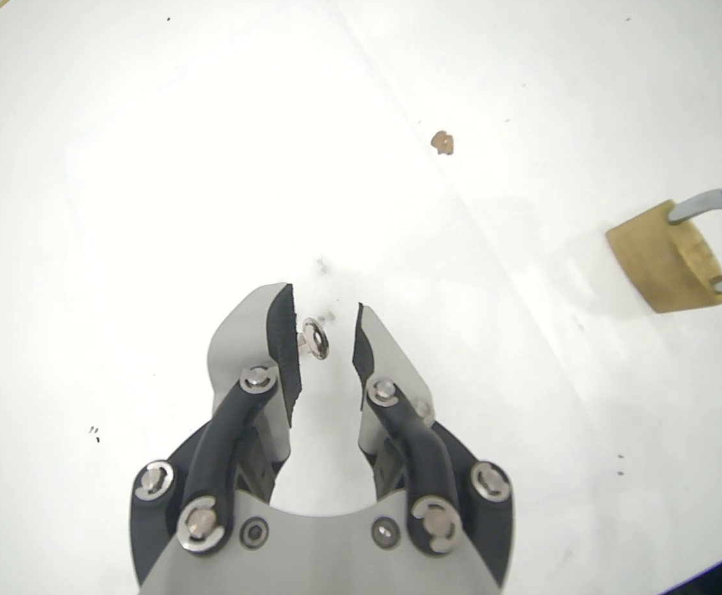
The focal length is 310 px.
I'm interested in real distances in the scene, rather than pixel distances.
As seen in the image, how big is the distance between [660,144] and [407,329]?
0.159 meters

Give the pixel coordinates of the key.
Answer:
[313, 341]

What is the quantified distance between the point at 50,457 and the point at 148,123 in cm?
21.2

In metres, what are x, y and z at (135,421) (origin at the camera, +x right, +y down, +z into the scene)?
(-0.122, 0.067, 0.150)

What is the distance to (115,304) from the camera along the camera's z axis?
163mm

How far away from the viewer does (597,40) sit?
0.170m

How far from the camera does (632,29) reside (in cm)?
17.0

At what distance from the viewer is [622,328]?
14.7 cm

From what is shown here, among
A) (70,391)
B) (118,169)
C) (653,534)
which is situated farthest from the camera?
(118,169)

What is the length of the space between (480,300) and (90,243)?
22.5cm

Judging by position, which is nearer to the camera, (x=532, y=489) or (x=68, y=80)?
(x=532, y=489)

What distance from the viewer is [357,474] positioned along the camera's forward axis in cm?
14.0

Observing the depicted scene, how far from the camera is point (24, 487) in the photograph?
14.7 centimetres

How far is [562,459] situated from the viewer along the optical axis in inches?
5.44

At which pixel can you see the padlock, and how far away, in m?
[664, 266], 0.130 m

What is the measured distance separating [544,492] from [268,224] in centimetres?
18.5

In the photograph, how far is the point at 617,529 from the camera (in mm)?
132

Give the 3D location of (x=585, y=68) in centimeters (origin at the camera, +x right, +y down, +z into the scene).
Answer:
(11.9, -12.1, 16.8)

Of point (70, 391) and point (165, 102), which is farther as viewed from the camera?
point (165, 102)
